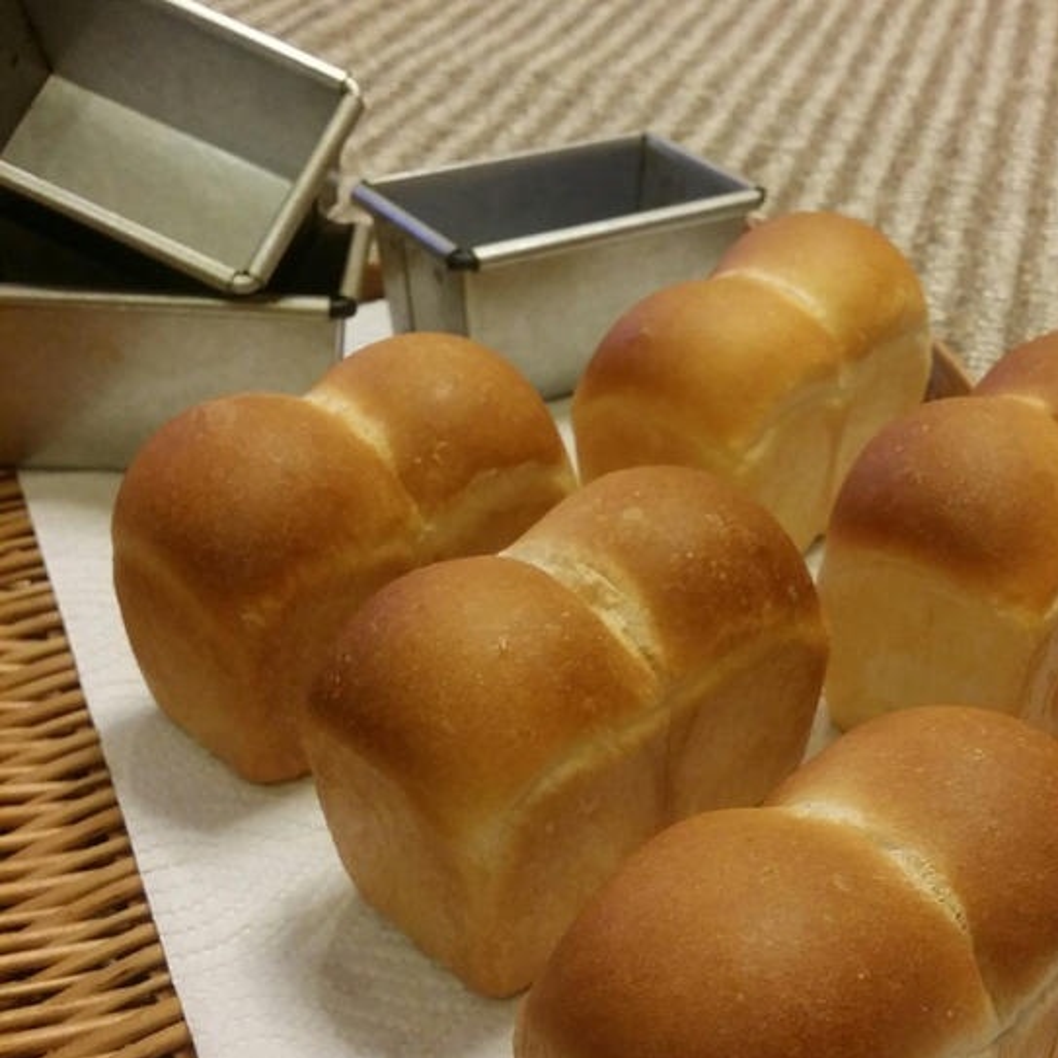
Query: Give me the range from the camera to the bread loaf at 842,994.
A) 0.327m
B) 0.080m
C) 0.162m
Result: A
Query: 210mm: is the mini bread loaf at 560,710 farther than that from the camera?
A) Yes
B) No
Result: A
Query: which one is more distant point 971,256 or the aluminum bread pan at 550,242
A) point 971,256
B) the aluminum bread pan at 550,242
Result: A
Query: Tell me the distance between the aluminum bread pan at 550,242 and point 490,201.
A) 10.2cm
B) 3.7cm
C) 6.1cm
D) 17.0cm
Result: C
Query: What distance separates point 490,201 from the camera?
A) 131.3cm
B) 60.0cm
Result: B
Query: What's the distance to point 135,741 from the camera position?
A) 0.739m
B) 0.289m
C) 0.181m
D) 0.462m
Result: D
